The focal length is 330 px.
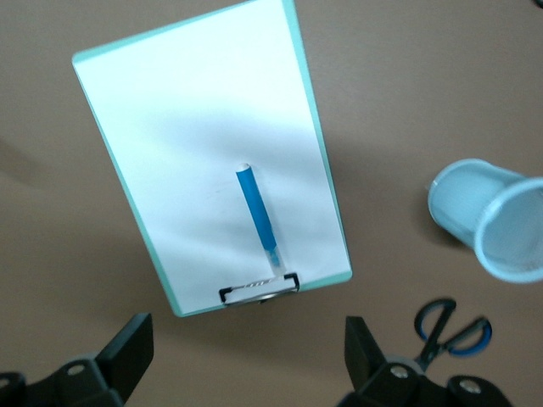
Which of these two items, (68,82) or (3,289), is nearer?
(68,82)

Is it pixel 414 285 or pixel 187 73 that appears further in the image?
pixel 414 285

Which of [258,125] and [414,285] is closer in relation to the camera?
[258,125]

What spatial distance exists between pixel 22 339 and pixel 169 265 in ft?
0.755

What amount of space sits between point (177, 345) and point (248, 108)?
12.14 inches

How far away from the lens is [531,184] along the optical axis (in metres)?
0.254

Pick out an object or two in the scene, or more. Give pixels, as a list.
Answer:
- light-blue mesh cup (496, 220)

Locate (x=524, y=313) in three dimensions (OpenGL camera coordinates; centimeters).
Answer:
(31.0, -13.4, -40.1)

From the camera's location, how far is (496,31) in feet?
1.021

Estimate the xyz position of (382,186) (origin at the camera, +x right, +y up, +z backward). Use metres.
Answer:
(0.118, 0.020, -0.356)

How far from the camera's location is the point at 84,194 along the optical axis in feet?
1.192

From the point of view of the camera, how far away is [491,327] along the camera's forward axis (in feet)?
1.315

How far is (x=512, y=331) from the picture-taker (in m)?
0.408

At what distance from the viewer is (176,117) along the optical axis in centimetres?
33.6

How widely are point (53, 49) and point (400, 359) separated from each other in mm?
520

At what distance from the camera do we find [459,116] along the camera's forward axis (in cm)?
33.4

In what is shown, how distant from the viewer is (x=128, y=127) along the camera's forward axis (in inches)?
13.38

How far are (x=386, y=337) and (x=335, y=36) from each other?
35.6 cm
